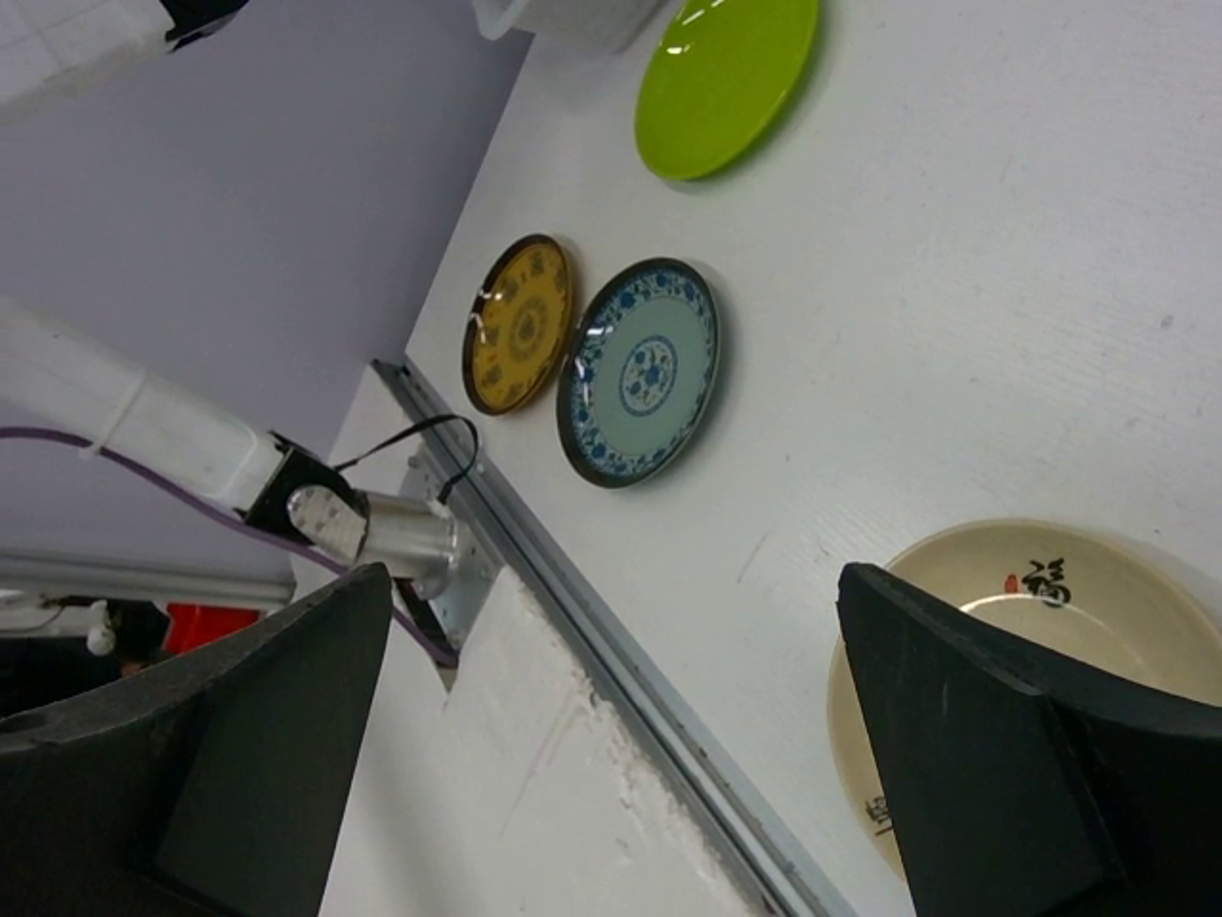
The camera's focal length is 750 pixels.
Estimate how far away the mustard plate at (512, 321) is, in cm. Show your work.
Physical span ≈ 14.6 cm
Edge pixels: (498, 413), (543, 235)
Span in the image = sqrt((543 - 498)^2 + (413 - 235)^2) = 184 px
Distance = focal length * physical span / span in the image = 750 * 14.6 / 184 = 59.5 cm
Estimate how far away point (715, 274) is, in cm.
45.7
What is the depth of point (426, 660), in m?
0.62
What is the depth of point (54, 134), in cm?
60.4
